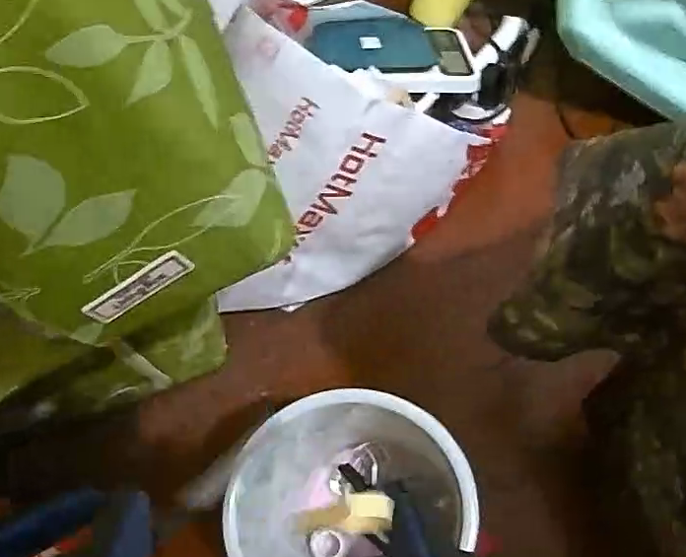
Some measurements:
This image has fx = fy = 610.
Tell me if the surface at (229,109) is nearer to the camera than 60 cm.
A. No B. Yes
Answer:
B
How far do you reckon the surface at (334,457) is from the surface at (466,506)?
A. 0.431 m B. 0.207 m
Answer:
B
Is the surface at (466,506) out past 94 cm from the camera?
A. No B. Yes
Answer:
A
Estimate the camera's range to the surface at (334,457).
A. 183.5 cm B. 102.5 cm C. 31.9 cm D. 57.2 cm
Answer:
D
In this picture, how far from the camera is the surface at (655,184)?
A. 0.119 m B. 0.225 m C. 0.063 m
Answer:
B
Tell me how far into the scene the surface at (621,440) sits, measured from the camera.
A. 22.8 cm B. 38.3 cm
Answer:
B
